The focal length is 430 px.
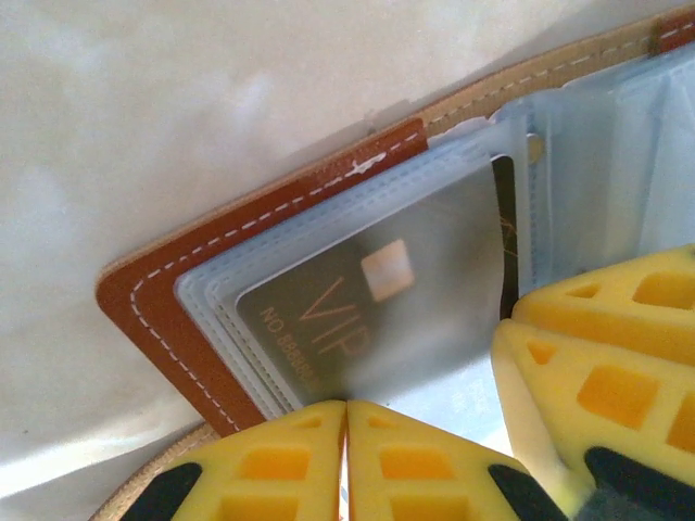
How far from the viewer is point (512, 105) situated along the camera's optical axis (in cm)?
7.5

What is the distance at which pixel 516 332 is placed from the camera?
89 mm

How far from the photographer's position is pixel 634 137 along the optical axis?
7.8cm

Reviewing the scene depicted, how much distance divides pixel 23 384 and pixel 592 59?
0.113 m

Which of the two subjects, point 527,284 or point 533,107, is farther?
point 527,284

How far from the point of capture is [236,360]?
7.6 centimetres

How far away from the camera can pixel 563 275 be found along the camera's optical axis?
0.100m

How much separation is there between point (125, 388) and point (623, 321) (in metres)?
0.091

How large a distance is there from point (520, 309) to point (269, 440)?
0.197ft

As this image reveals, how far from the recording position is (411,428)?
7.5 cm

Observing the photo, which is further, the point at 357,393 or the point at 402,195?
the point at 357,393

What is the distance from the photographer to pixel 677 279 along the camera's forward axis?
0.265 feet

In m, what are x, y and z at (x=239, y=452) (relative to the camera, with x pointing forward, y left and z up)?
(0.067, 0.016, -0.030)

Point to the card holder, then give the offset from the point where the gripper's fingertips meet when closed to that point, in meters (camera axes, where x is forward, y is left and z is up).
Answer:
[206,255], offset (-0.028, 0.021, 0.036)

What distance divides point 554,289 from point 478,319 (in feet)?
0.057

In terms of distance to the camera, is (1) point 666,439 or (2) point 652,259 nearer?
(1) point 666,439

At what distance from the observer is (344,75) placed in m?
0.064

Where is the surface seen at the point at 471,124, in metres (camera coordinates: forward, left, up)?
(0.074, -0.023, 0.024)
